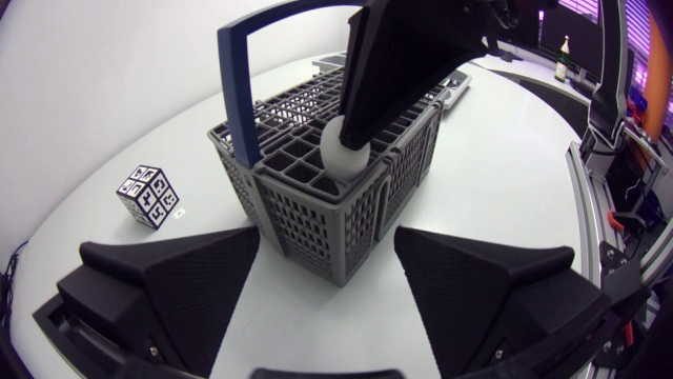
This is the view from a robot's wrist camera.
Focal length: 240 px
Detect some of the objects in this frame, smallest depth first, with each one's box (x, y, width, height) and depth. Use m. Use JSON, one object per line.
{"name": "white ball", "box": [320, 116, 50, 66], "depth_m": 0.125}
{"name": "gray plastic cutlery basket", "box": [208, 68, 240, 218], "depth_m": 0.133}
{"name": "black and white marker cube", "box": [117, 165, 62, 63], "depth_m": 0.240}

